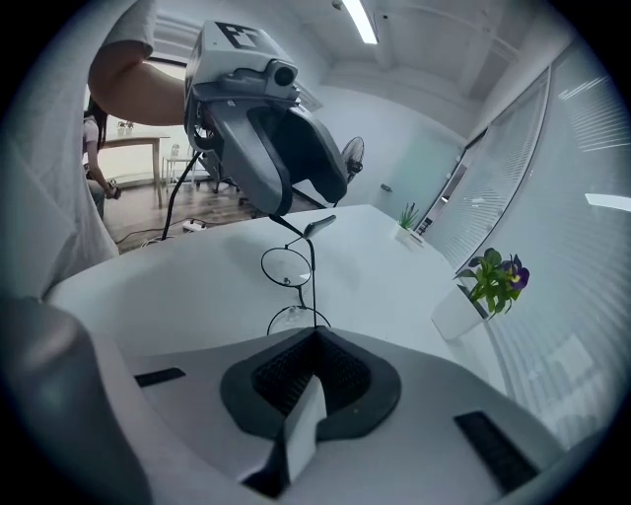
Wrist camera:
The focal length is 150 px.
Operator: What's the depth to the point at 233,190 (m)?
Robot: ~2.163 metres
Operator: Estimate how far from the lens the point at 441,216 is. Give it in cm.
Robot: ~128.0 centimetres
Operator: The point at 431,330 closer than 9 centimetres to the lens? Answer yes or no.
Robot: no
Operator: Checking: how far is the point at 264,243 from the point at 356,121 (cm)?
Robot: ~322.6 centimetres
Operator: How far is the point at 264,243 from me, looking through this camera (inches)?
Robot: ~7.5 inches
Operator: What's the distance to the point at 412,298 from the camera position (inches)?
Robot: ~8.9 inches
